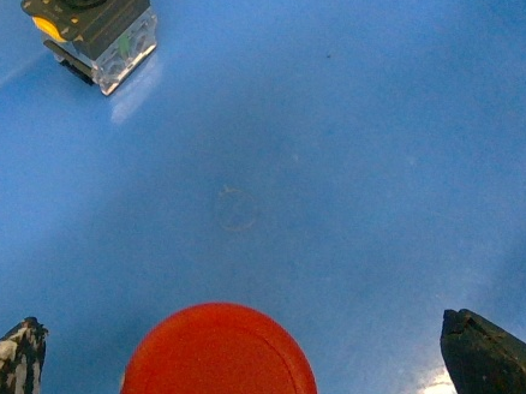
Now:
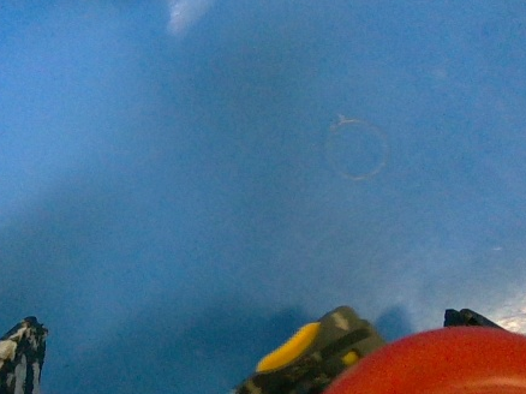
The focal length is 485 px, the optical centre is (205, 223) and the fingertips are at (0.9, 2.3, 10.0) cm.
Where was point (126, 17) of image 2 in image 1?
[78, 113]
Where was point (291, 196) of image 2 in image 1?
[189, 242]
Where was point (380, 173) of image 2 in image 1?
[251, 226]
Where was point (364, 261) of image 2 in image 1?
[238, 286]
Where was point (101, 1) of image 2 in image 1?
[61, 101]
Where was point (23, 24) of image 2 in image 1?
[2, 116]
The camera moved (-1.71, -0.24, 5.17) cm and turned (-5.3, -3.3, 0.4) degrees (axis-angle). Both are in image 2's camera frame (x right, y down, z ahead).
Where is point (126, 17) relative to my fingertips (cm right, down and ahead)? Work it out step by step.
In image 1: (78, 113)
Lens distortion: small
With the camera's turn undone = (78, 113) rotated by (5.3, 3.3, -0.4) degrees = (104, 67)
Parallax in y = 67 - 17 = 50 px
Pixels from centre = 67 - 223 = -156 px
Depth = (focal length * move down - pixels from centre * move ahead) / parallax = (485 * (-0.24) - (-156) * 5.17) / 50 = (-116.4 - (-806.52)) / 50 = 690.12 / 50 = 13.8 cm
Right of the camera = (x - centre x) * depth / focal length = (126 - 205) * 13.8 / 485 = -2.2 cm
Down from the camera = (y - centre y) * depth / focal length = (17 - 223) * 13.8 / 485 = -5.9 cm
Offset = (right, down, depth) - fingertips = (-2.2, -5.9, 13.8) - (0.9, 2.3, 10.0) = (-3.1, -8.2, 3.8) cm
Between the fingers? no
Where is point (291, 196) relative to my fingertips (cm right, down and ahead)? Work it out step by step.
In image 1: (189, 242)
Lens distortion: small
With the camera's turn undone = (189, 242) rotated by (5.3, 3.3, -0.4) degrees = (217, 197)
Parallax in x = 217 - 291 = -74 px
Pixels from centre = 217 - 205 = 12 px
Depth = (focal length * move right - pixels from centre * move ahead) / parallax = (485 * (-1.71) - 12 * 5.17) / (-74) = (-829.35 - 62.04) / (-74) = -891.39 / (-74) = 12.0 cm
Right of the camera = (x - centre x) * depth / focal length = (291 - 205) * 12.0 / 485 = 2.1 cm
Down from the camera = (y - centre y) * depth / focal length = (196 - 223) * 12.0 / 485 = -0.7 cm
Offset = (right, down, depth) - fingertips = (2.1, -0.7, 12.0) - (0.9, 2.3, 10.0) = (1.2, -3.0, 2.0) cm
Between the fingers? no
